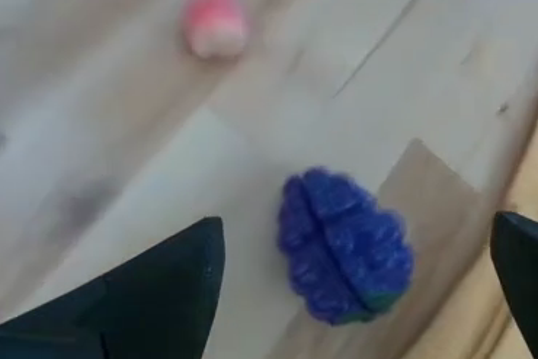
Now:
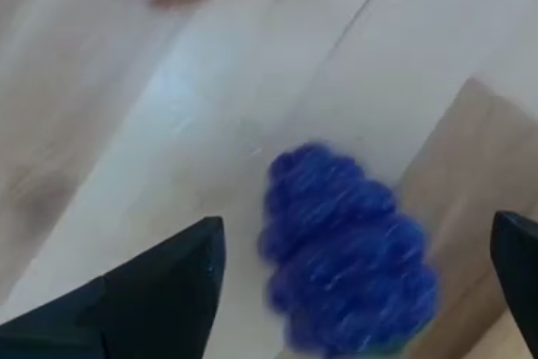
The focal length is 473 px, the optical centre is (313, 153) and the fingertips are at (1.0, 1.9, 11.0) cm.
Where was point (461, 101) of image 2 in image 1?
[408, 152]
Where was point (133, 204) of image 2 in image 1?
[164, 211]
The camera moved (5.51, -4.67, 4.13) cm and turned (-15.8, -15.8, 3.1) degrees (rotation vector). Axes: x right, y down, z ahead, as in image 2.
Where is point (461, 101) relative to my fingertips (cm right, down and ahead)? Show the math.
In image 1: (408, 152)
Lens distortion: small
Without the rotation = (408, 152) rotated by (15.8, 15.8, -3.1) degrees = (560, 0)
Parallax in y = 0 - 101 = -101 px
Pixels from centre = 0 - 153 = -153 px
Depth = (focal length × move down - pixels from centre × move ahead) / parallax = (473 × (-4.67) - (-153) × 4.13) / (-101) = (-2208.91 - (-631.89)) / (-101) = -1577.02 / (-101) = 15.6 cm
Right of the camera = (x - centre x) × depth / focal length = (461 - 313) × 15.6 / 473 = 4.9 cm
Down from the camera = (y - centre y) × depth / focal length = (101 - 153) × 15.6 / 473 = -1.7 cm
Offset = (right, down, depth) - fingertips = (4.9, -1.7, 15.6) - (1.0, 1.9, 11.0) = (3.9, -3.6, 4.6) cm
Between the fingers? no
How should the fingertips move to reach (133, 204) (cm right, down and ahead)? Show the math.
In image 1: (164, 211)
Lens distortion: small
Without the rotation = (164, 211) rotated by (15.8, 15.8, -3.1) degrees = (299, 83)
Parallax in x = 299 - 133 = 166 px
Pixels from centre = 299 - 313 = -14 px
Depth = (focal length × move right - pixels from centre × move ahead) / parallax = (473 × 5.51 - (-14) × 4.13) / 166 = (2606.23 - (-57.82)) / 166 = 2664.05 / 166 = 16.0 cm
Right of the camera = (x - centre x) × depth / focal length = (133 - 313) × 16.0 / 473 = -6.1 cm
Down from the camera = (y - centre y) × depth / focal length = (204 - 153) × 16.0 / 473 = 1.7 cm
Offset = (right, down, depth) - fingertips = (-6.1, 1.7, 16.0) - (1.0, 1.9, 11.0) = (-7.1, -0.2, 5.0) cm
Between the fingers? no
